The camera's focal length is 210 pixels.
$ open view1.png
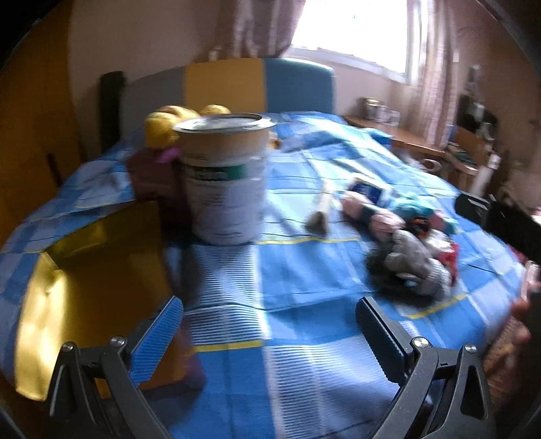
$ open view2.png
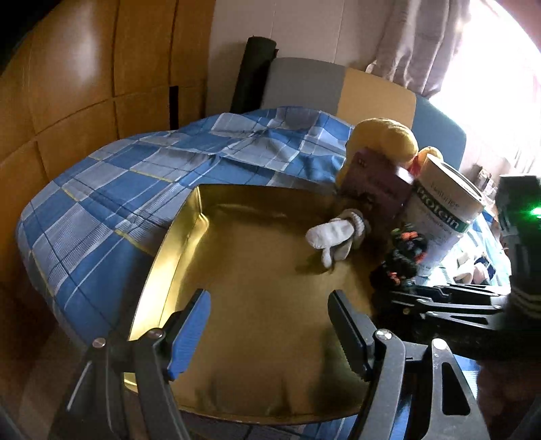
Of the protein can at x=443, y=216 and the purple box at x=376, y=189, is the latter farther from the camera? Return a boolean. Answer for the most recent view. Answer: True
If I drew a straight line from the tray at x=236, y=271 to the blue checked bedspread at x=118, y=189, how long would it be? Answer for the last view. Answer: 325 mm.
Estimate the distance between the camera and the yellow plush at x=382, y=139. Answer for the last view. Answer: 269 mm.
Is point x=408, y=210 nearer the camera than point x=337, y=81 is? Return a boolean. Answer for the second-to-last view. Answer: True
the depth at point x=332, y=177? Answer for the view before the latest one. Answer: 445 mm.
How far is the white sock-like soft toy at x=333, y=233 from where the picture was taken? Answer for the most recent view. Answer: 247 mm.
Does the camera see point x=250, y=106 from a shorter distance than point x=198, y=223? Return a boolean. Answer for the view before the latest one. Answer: False
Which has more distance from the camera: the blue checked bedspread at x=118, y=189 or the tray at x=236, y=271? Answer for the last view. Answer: The blue checked bedspread.
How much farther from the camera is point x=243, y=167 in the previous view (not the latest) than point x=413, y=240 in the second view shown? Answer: 70 mm.
